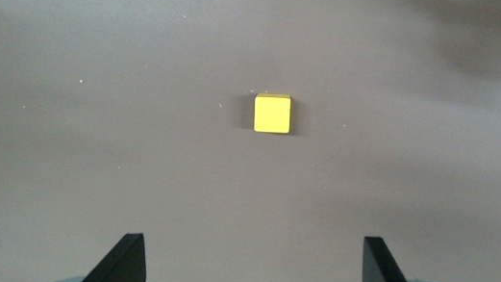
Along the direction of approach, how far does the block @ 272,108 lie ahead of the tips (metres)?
Roughly 0.368 metres.
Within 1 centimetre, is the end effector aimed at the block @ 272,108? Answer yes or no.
No.
